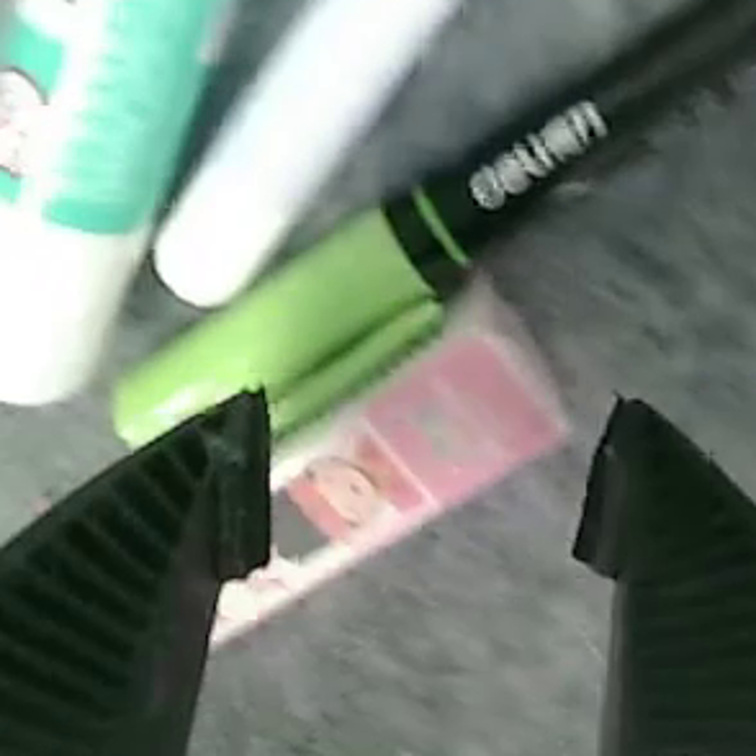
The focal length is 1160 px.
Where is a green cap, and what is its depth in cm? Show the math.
Position in the image: (325, 327)
Endpoints: (237, 304), (316, 421)
Apparent size = √((316 − 237)² + (421 − 304)²) = 141 px
Actual size ≈ 1.7 cm
Depth = focal length × actual size ÷ apparent size = 1160 × 1.7 ÷ 141 = 14.0 cm
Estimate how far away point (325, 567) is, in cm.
14.5
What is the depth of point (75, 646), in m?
0.093
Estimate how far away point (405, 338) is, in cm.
13.3
